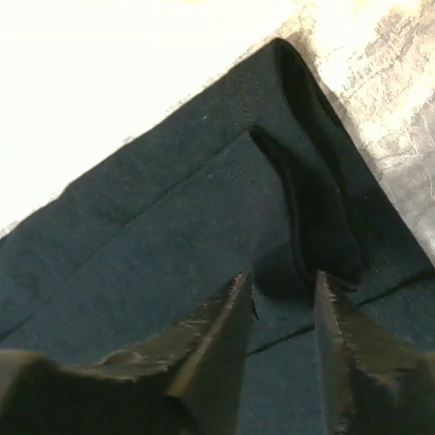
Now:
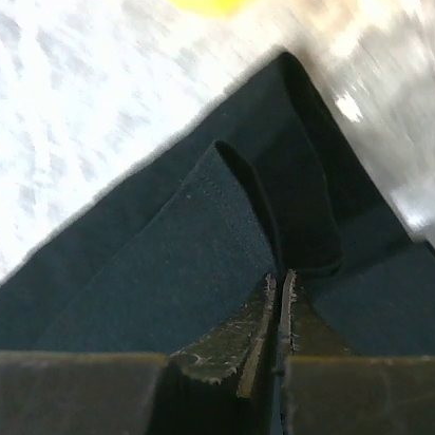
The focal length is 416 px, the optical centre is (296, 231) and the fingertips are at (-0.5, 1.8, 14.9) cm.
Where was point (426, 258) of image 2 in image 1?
out of view
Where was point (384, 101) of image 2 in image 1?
[408, 105]
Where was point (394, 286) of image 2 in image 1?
[415, 320]
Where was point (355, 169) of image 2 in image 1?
[369, 186]
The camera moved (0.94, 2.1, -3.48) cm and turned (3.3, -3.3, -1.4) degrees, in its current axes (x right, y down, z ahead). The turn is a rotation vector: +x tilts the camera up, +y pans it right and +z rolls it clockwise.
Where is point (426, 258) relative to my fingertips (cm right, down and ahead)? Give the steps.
In image 1: out of view, so can't triangulate
Depth: about 18.6 cm
Right of the camera = (x - centre x) * depth / focal length = (426 - 296) * 18.6 / 416 = 5.8 cm
Down from the camera = (y - centre y) * depth / focal length = (258 - 231) * 18.6 / 416 = 1.2 cm
Offset = (right, down, depth) - fingertips = (5.8, 1.2, 18.6) - (-0.5, 1.8, 14.9) = (6.3, -0.6, 3.7) cm
Between the fingers? no
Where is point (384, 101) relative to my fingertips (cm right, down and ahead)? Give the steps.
In image 1: (408, 105)
Lens distortion: small
With the camera's turn undone = (408, 105) rotated by (-3.3, 3.3, 1.4) degrees = (435, 132)
Shift in x = 435 - 384 = 51 px
Pixels from centre = 435 - 296 = 139 px
Depth = (focal length * move right - pixels from centre * move ahead) / shift = (416 * 0.94 - 139 * (-3.48)) / 51 = (391.04 - (-483.72)) / 51 = 874.76 / 51 = 17.2 cm
Right of the camera = (x - centre x) * depth / focal length = (384 - 296) * 17.2 / 416 = 3.6 cm
Down from the camera = (y - centre y) * depth / focal length = (101 - 231) * 17.2 / 416 = -5.4 cm
Offset = (right, down, depth) - fingertips = (3.6, -5.4, 17.2) - (-0.5, 1.8, 14.9) = (4.1, -7.2, 2.3) cm
Between the fingers? no
